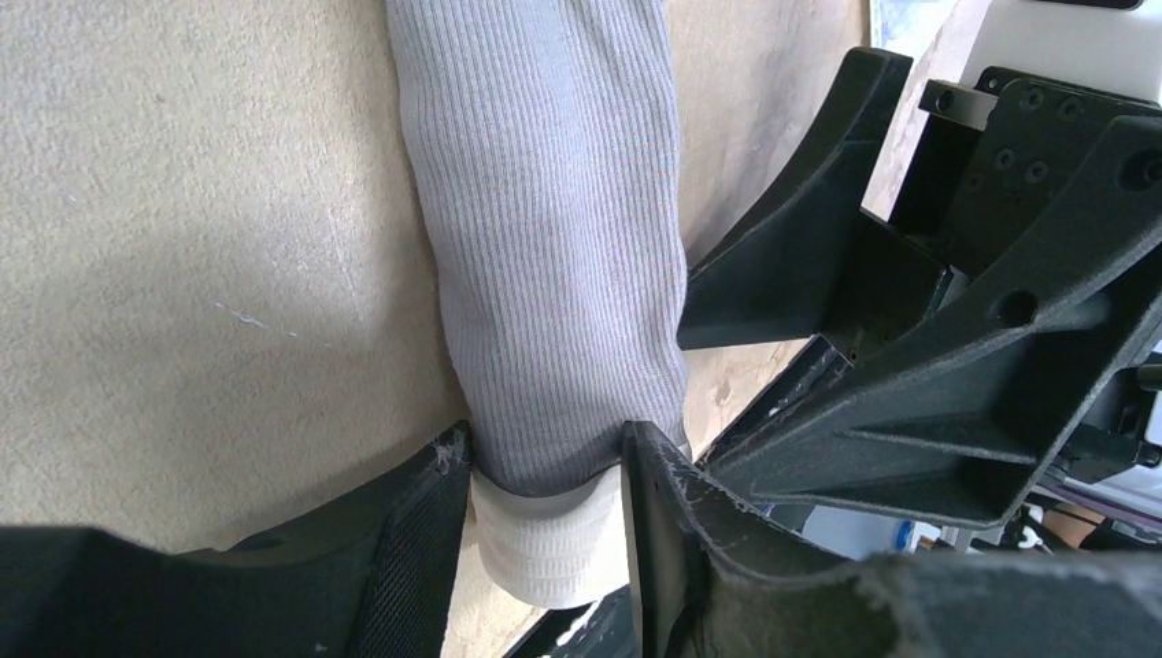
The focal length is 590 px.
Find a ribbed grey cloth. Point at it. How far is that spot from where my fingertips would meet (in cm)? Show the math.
Where the fingertips would meet: at (558, 434), depth ≈ 14.8 cm
Ribbed grey cloth: at (539, 110), depth ≈ 12.3 cm
Ahead = object depth - fingertip depth = 12.3 - 14.8 = -2.5 cm
Right of the fingertips ≈ -0.3 cm
Down from the fingertips ≈ -7.2 cm
Straight-line distance = √(ahead² + right² + down²) = √((-2.5)² + (-0.3)² + (-7.2)²) = 7.6 cm
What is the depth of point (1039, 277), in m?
0.12
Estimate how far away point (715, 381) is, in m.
0.27
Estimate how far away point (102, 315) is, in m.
0.09
